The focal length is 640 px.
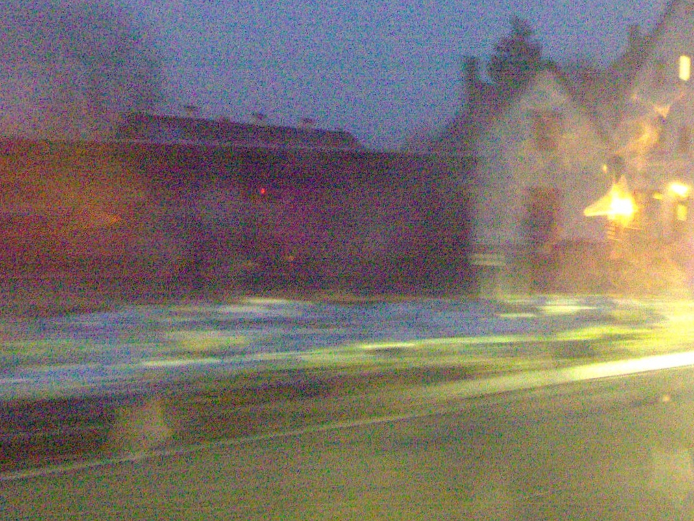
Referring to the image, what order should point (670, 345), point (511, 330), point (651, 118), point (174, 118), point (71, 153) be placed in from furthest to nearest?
point (174, 118) → point (651, 118) → point (71, 153) → point (511, 330) → point (670, 345)

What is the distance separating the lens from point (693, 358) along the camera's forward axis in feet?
22.9

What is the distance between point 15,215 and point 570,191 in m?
21.7

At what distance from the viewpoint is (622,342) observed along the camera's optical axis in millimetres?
6949

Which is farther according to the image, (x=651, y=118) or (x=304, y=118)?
(x=304, y=118)

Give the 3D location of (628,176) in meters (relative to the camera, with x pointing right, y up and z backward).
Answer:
(17.59, 5.05, -37.73)

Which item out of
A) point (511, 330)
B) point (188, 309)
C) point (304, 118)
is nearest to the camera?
point (511, 330)

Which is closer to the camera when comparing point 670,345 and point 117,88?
point 670,345

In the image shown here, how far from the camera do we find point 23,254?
24435 millimetres

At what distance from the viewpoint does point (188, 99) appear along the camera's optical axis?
3922 cm

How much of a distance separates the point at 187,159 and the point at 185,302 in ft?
45.9

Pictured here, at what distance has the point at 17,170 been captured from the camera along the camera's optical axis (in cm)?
2639

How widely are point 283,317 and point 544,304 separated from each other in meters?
4.41

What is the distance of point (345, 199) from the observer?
83.0 feet

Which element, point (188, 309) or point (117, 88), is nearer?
point (188, 309)

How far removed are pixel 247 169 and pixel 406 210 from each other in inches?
245

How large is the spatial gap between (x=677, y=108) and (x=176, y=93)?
26700 mm

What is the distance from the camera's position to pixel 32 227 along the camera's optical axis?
26707 millimetres

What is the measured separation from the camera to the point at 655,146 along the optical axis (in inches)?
1390

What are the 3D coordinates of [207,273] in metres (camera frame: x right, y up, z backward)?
(-5.03, -0.43, -25.07)

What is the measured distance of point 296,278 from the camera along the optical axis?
25288 millimetres

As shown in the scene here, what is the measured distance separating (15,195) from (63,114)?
7.36 metres

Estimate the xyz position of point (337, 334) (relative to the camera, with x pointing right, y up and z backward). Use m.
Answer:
(-0.10, -1.01, -9.32)
